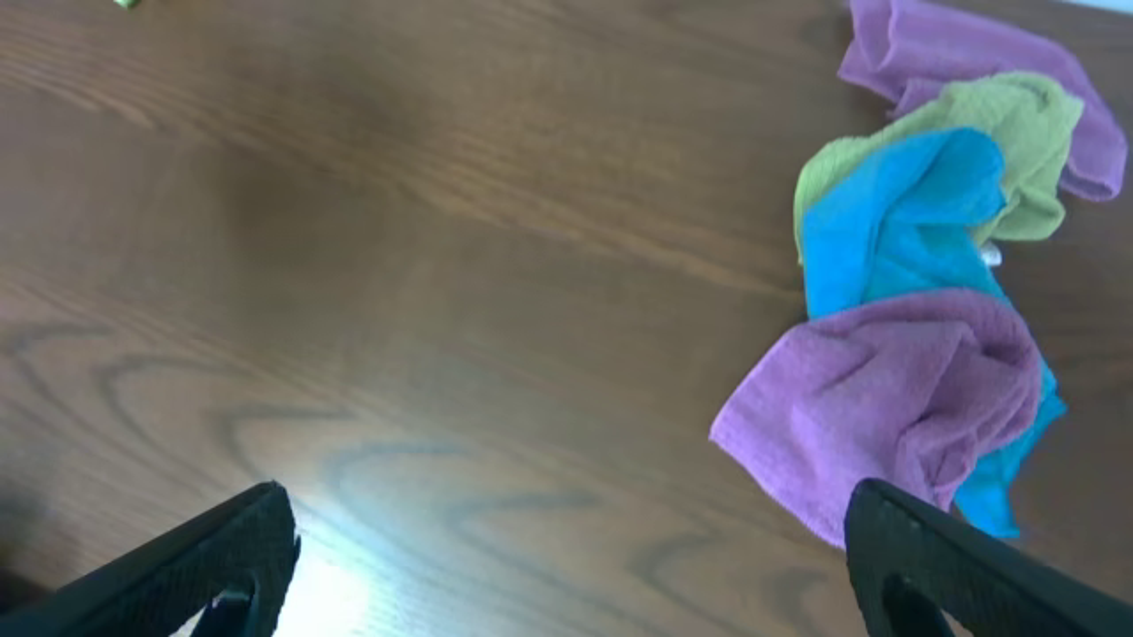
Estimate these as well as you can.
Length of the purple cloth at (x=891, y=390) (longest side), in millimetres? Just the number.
192

